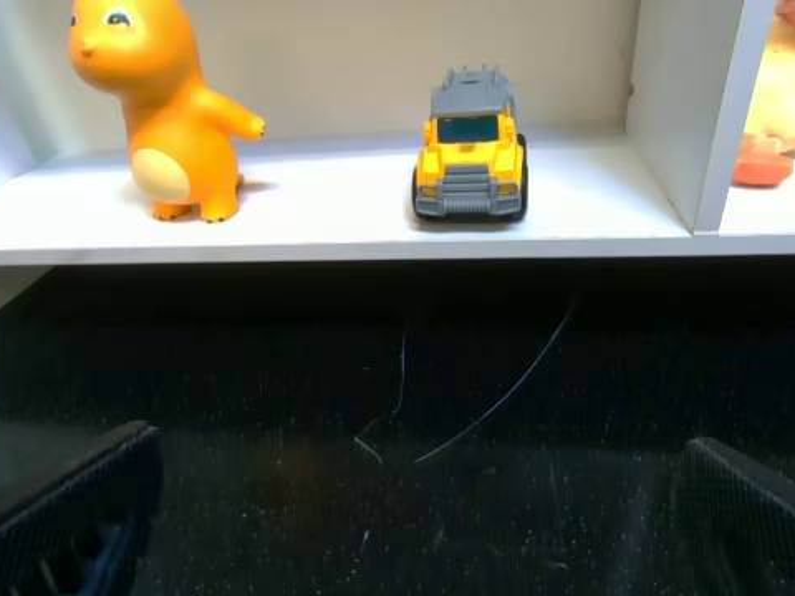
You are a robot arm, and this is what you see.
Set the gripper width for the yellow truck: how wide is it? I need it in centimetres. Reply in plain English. I'd estimate 5.4cm.
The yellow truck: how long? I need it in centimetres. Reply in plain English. 8.1cm end to end.
